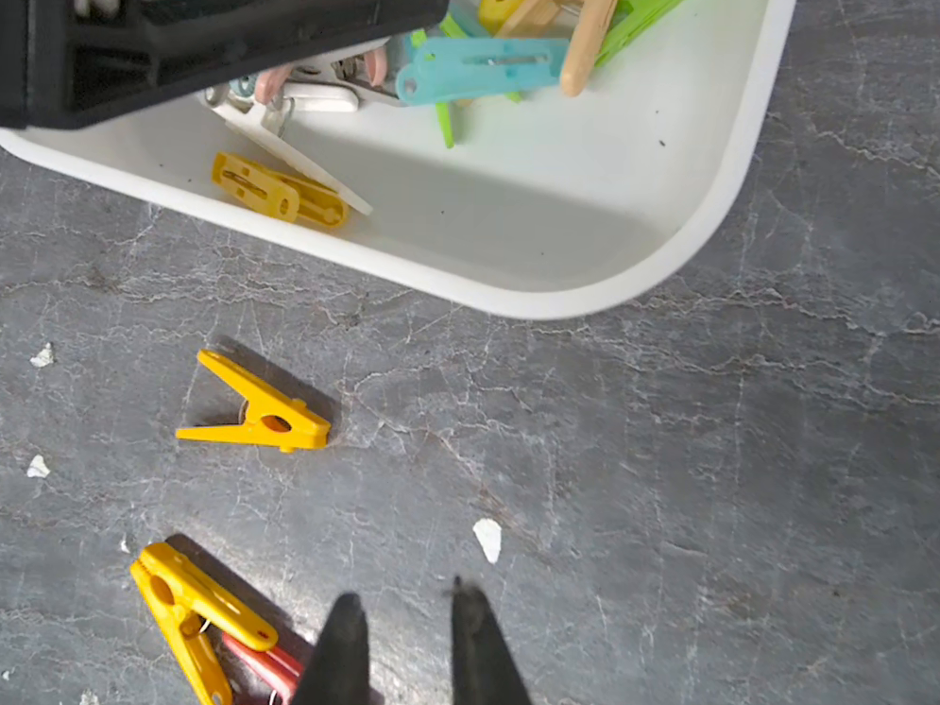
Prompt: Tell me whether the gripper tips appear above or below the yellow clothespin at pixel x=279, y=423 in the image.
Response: below

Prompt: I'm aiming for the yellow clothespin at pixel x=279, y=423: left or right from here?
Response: left

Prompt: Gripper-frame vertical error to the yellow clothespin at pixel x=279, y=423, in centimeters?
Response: down by 5.9

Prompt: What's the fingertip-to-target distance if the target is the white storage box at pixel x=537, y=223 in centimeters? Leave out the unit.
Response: 14.6

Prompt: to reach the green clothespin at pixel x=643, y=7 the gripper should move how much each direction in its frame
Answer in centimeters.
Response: right by 8.0; up by 6.6; forward by 16.4

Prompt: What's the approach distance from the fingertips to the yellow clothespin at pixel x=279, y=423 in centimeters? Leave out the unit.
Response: 11.8

